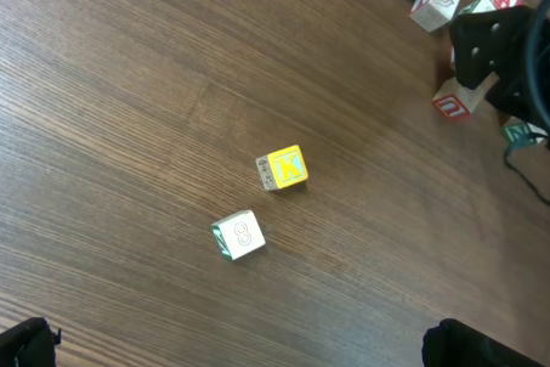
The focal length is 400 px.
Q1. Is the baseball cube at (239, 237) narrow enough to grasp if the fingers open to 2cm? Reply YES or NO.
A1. NO

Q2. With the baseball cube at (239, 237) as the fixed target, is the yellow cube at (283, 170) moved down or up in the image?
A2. Down

